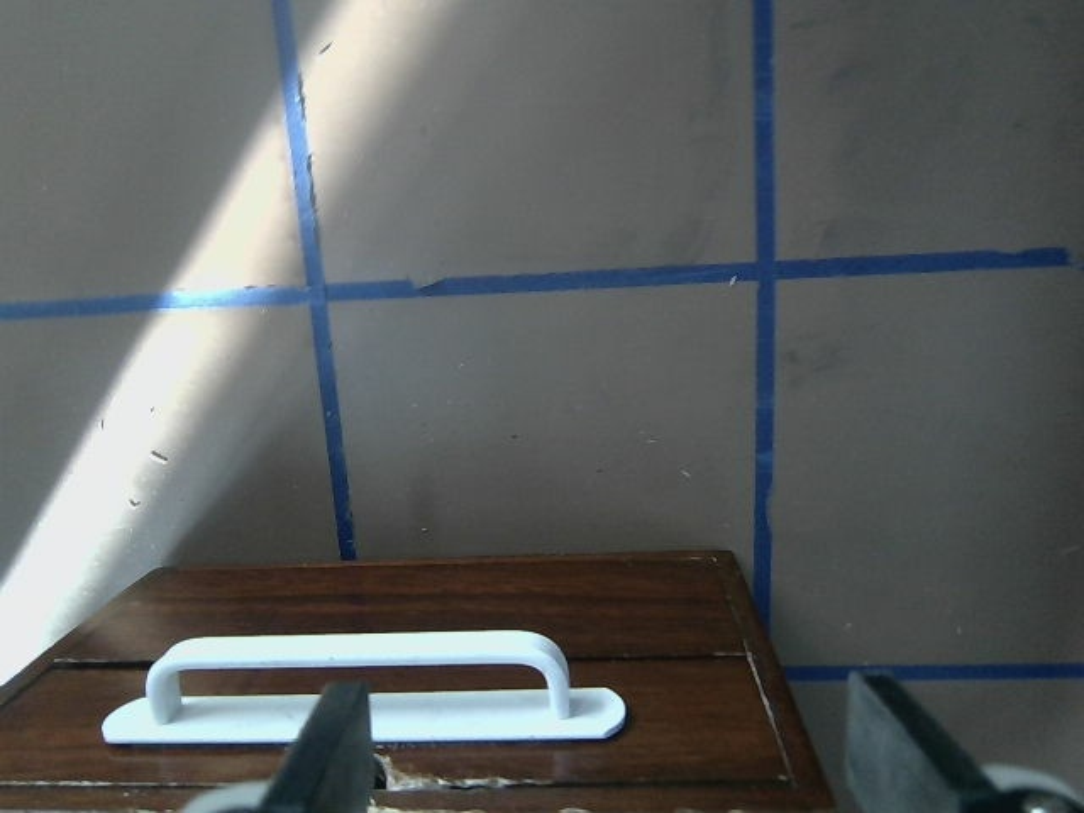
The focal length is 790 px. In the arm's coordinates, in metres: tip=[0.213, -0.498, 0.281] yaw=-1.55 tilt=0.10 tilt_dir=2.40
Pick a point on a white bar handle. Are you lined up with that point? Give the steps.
White bar handle: pixel (492, 647)
Spot straight below the gripper: (605, 424)
Gap right in the image: about -0.043 m
Gap up in the image: about -0.053 m
Image right, in the arm's axes = (cos(yaw), sin(yaw)) = (cos(-1.55), sin(-1.55)) = (0.021, -1.000)
Image up, in the arm's axes = (-sin(yaw), cos(yaw)) = (1.000, 0.021)
Move = gap right * image right + gap up * image up = -0.043 * (0.021, -1.000) + (-0.053) * (1.000, 0.021) = (-0.054, 0.042) m
New position = tip + move = (0.213, -0.498) + (-0.054, 0.042) = (0.159, -0.456) m
Distance to move = sqrt((-0.054)^2 + 0.042^2) = 0.068 m
Lined up (within 0.02 m)? 0.068 >= 0.02, so no
